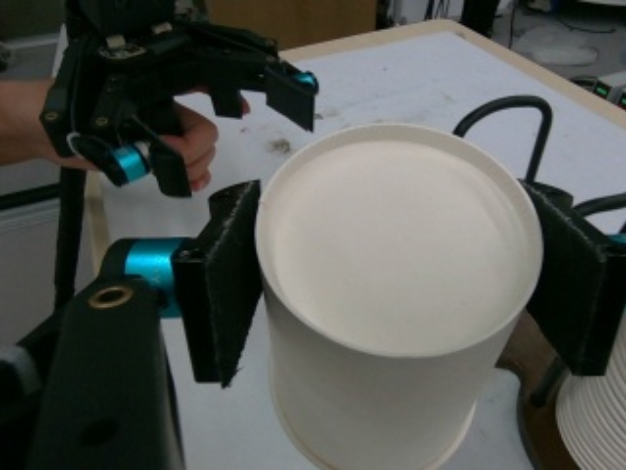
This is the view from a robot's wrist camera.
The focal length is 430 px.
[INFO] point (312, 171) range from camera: 4 inches.
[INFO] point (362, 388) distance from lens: 3 inches.
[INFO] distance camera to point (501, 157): 16 inches.
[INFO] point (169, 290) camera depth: 3 inches.
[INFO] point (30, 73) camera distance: 85 inches.
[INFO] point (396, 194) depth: 4 inches.
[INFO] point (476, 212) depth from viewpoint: 4 inches.
